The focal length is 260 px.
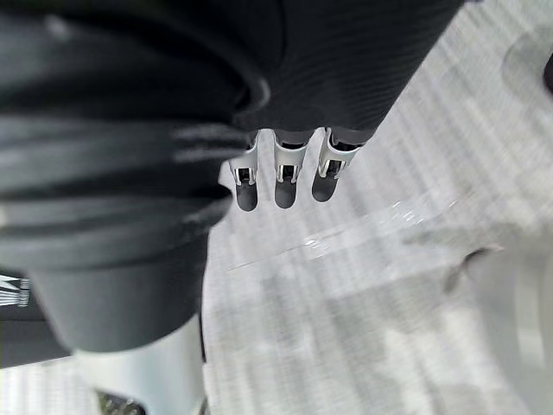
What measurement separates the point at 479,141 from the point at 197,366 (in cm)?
64.5

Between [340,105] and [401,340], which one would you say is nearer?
[340,105]

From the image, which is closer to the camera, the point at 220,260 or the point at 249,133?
the point at 249,133

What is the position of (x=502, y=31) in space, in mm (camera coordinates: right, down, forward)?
(506, -406, 549)

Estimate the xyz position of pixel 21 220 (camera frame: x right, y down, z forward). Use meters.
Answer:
(-0.040, 0.000, 0.042)

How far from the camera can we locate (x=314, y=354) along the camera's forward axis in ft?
1.715

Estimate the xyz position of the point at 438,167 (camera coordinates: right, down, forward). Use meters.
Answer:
(0.341, -0.102, 0.525)

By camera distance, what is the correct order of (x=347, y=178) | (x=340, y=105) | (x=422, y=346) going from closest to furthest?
(x=340, y=105)
(x=422, y=346)
(x=347, y=178)

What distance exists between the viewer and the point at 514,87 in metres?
0.510

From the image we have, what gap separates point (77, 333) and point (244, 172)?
0.353 feet

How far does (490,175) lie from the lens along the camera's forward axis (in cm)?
48.7

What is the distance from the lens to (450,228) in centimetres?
48.9

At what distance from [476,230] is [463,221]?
0.081ft

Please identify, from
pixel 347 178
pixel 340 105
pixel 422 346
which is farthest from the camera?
pixel 347 178

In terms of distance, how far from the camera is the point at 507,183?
1.553 feet

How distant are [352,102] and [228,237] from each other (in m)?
0.618

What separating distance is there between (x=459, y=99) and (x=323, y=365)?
0.613 meters

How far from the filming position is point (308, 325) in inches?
21.30

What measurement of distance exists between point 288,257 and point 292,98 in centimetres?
54.3

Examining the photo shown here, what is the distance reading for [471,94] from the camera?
1.762ft

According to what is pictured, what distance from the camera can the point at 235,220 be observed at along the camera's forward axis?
2.218 feet

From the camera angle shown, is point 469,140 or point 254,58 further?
point 469,140

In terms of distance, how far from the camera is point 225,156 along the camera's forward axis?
0.062m
